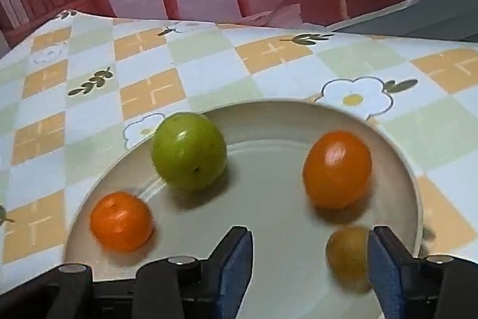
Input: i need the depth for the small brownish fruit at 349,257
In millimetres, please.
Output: It's 223 mm away.
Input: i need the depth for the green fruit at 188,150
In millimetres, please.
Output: It's 283 mm away.
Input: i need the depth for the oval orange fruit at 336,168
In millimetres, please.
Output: It's 259 mm away.
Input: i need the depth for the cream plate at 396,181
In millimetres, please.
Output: It's 257 mm away.
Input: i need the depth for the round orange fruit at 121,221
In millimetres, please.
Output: It's 261 mm away.
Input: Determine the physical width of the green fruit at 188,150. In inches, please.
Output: 1.8 in or so.
